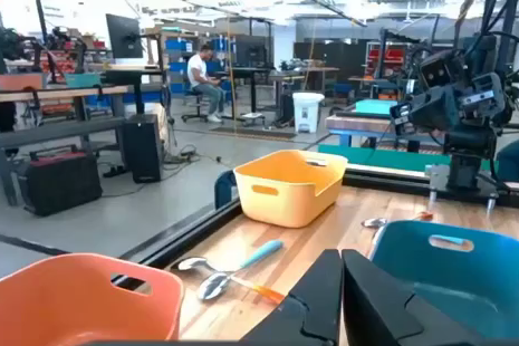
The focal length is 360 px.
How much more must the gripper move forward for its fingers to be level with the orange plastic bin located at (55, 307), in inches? Approx. 6.5 in
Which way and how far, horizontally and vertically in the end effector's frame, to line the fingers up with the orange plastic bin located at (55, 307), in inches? Left: 9.2 in and down: 5.4 in
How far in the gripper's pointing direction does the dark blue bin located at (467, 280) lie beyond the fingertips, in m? Approx. 0.269 m
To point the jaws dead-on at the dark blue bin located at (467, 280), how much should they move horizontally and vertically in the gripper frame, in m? Right: 0.173 m and down: 0.172 m
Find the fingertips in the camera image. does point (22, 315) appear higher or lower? Lower
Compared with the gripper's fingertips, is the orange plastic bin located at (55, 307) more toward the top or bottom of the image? Bottom
